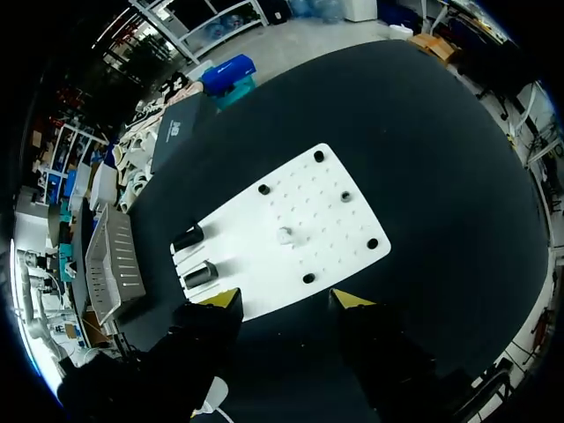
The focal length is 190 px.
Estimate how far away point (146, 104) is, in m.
0.763
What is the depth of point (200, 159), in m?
0.296
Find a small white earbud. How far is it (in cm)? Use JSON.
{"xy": [285, 236], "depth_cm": 21.2}
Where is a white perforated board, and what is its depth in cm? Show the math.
Location: (256, 264)
Edge pixels: (242, 190), (305, 298)
Apparent size = sqrt((305 - 242)**2 + (298 - 190)**2) = 125 px
Real size ~ 16.0 cm
Distance from the camera = focal length * real size / apparent size = 190 * 16.0 / 125 = 24.3 cm
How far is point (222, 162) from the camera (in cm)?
27.7
